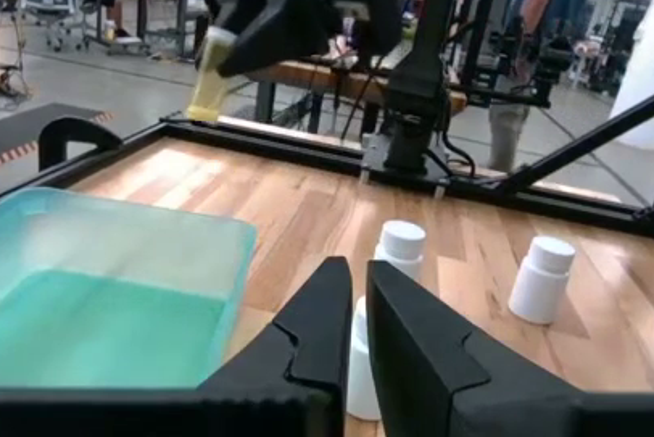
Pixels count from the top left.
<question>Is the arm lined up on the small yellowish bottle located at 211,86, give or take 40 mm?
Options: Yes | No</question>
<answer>No</answer>
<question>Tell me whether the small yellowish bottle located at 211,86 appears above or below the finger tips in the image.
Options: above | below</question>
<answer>above</answer>
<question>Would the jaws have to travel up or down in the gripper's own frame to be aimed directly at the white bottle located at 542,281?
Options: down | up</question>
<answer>down</answer>
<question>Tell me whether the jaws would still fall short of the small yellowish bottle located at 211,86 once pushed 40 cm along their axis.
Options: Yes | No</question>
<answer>No</answer>
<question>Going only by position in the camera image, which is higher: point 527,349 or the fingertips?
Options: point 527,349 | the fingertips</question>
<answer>the fingertips</answer>
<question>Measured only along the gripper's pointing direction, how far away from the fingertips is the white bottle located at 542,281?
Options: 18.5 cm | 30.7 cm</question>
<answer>30.7 cm</answer>
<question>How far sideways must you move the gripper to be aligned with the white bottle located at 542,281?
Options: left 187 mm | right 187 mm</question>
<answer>right 187 mm</answer>
